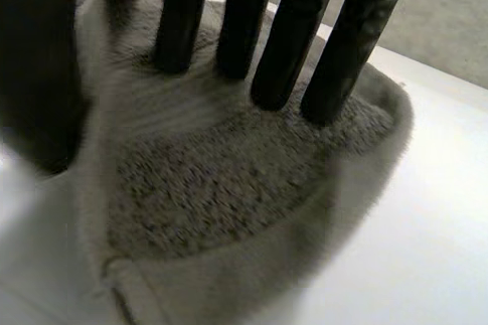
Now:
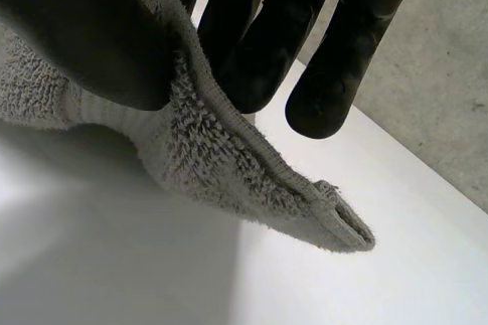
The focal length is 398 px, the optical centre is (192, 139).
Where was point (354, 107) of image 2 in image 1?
[405, 59]
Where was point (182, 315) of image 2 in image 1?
out of view
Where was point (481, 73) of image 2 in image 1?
out of view
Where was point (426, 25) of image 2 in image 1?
out of view
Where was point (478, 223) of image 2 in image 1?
out of view
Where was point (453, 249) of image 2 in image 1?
out of view
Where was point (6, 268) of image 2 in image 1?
out of view
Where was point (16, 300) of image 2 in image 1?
out of view
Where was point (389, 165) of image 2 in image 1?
out of view
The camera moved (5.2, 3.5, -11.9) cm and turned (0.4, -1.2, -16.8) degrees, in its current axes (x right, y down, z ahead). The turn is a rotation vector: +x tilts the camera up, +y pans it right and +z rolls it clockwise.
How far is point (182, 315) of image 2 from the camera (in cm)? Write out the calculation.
Match in image 1: out of view, so can't triangulate
Estimated depth ≈ 16.0 cm
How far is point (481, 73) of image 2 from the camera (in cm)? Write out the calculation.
Match in image 1: out of view, so can't triangulate
Estimated depth ≈ 54.1 cm
